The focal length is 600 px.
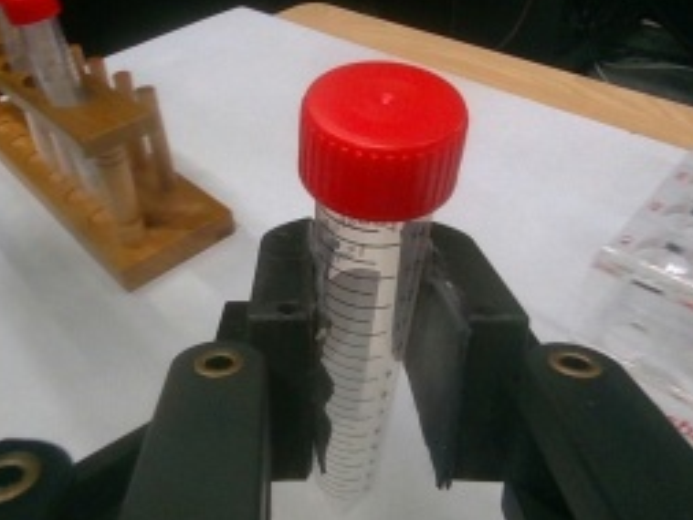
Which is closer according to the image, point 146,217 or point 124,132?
point 124,132

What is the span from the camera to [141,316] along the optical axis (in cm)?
27.7

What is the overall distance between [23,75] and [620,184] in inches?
12.67

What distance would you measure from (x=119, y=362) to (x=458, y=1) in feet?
4.849

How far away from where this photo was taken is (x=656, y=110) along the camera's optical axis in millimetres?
443

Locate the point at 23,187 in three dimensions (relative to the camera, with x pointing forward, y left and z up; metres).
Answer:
(0.362, 0.206, 0.046)

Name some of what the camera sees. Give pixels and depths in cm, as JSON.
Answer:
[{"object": "wooden rack", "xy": [105, 160], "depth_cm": 25.7}, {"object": "red cap", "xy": [382, 146], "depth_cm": 5.6}]

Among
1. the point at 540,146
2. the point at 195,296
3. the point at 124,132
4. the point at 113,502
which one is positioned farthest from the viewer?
the point at 540,146

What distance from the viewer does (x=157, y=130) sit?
0.305 m

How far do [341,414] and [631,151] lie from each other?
13.09 inches

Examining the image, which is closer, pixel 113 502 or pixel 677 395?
pixel 113 502

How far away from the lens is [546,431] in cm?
6.5

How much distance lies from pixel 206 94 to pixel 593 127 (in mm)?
274

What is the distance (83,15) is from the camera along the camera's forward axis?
1.032m

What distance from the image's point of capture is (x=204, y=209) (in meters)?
0.313

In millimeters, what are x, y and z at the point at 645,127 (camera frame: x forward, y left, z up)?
(426, -207, 93)

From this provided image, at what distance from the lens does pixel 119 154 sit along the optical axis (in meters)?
0.260

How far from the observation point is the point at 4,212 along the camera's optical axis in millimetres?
342
